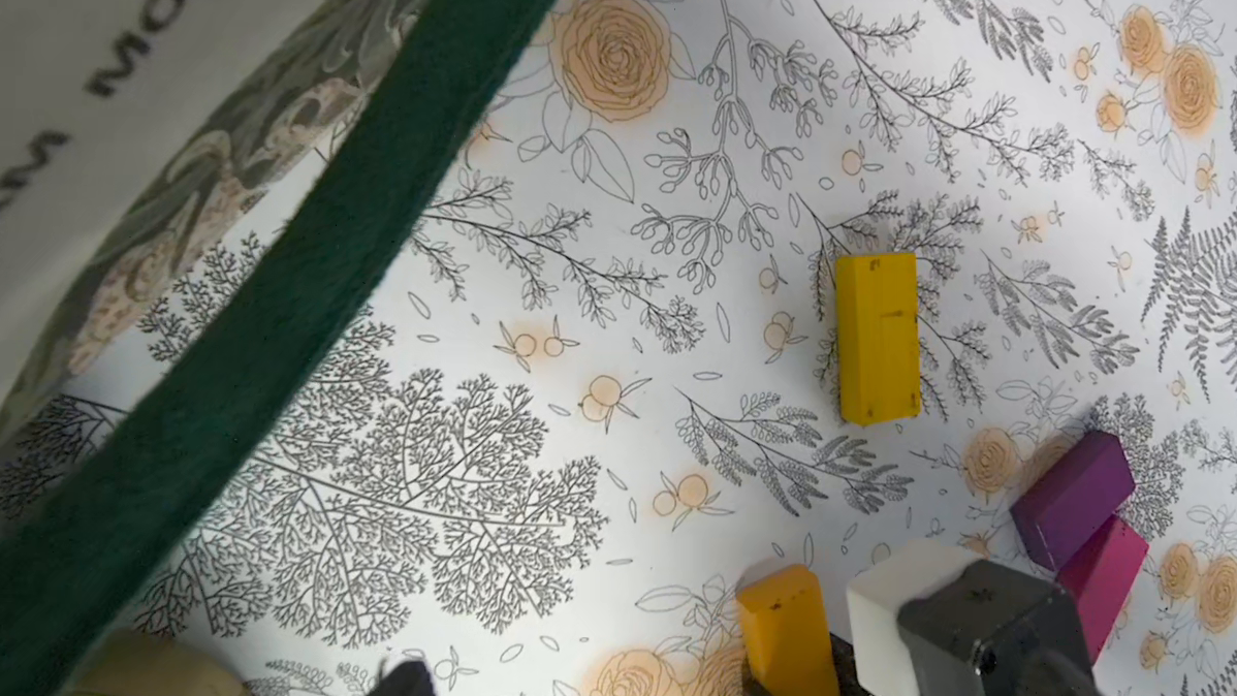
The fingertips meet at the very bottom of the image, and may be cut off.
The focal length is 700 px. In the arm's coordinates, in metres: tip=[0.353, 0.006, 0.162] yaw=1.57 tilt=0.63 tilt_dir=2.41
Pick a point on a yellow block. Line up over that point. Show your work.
Yellow block: at (870, 279)
Where the gripper would land: (526, 456)
Error right in the picture: about 0.121 m
Error up in the picture: about 0.053 m
Picture right, in the arm's axes = (cos(yaw), sin(yaw)) = (cos(1.57), sin(1.57)) = (0.001, 1.000)
Picture up, in the arm's axes = (-sin(yaw), cos(yaw)) = (-1.000, 0.001)
Move = error right * picture right + error up * picture up = 0.121 * (0.001, 1.000) + 0.053 * (-1.000, 0.001) = (-0.053, 0.121) m
Goal = tip + move = (0.353, 0.006) + (-0.053, 0.121) = (0.300, 0.127) m
Length of the move = sqrt((-0.053)^2 + 0.121^2) = 0.132 m
Lined up before the move (within 0.02 m)? 0.132 >= 0.02, so no
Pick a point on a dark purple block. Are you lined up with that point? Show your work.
Dark purple block: at (1084, 489)
Where the gripper would land: (526, 456)
Error right in the picture: about 0.239 m
Error up in the picture: about -0.034 m
Picture right, in the arm's axes = (cos(yaw), sin(yaw)) = (cos(1.57), sin(1.57)) = (0.001, 1.000)
Picture up, in the arm's axes = (-sin(yaw), cos(yaw)) = (-1.000, 0.001)
Move = error right * picture right + error up * picture up = 0.239 * (0.001, 1.000) + (-0.034) * (-1.000, 0.001) = (0.034, 0.239) m
Goal = tip + move = (0.353, 0.006) + (0.034, 0.239) = (0.387, 0.245) m
Length of the move = sqrt(0.034^2 + 0.239^2) = 0.241 m
Lined up (within 0.02 m)? 0.241 >= 0.02, so no
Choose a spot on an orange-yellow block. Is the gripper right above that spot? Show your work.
Orange-yellow block: at (782, 610)
Where the gripper would land: (526, 456)
Error right in the picture: about 0.088 m
Error up in the picture: about -0.059 m
Picture right, in the arm's axes = (cos(yaw), sin(yaw)) = (cos(1.57), sin(1.57)) = (0.001, 1.000)
Picture up, in the arm's axes = (-sin(yaw), cos(yaw)) = (-1.000, 0.001)
Move = error right * picture right + error up * picture up = 0.088 * (0.001, 1.000) + (-0.059) * (-1.000, 0.001) = (0.059, 0.088) m
Goal = tip + move = (0.353, 0.006) + (0.059, 0.088) = (0.412, 0.094) m
Length of the move = sqrt(0.059^2 + 0.088^2) = 0.106 m
Lined up (within 0.02 m)? 0.106 >= 0.02, so no
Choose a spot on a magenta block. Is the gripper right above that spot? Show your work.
Magenta block: at (1105, 567)
Where the gripper would land: (526, 456)
Error right in the picture: about 0.253 m
Error up in the picture: about -0.069 m
Picture right, in the arm's axes = (cos(yaw), sin(yaw)) = (cos(1.57), sin(1.57)) = (0.001, 1.000)
Picture up, in the arm's axes = (-sin(yaw), cos(yaw)) = (-1.000, 0.001)
Move = error right * picture right + error up * picture up = 0.253 * (0.001, 1.000) + (-0.069) * (-1.000, 0.001) = (0.069, 0.253) m
Goal = tip + move = (0.353, 0.006) + (0.069, 0.253) = (0.422, 0.259) m
Length of the move = sqrt(0.069^2 + 0.253^2) = 0.262 m
Lined up (within 0.02 m)? 0.262 >= 0.02, so no
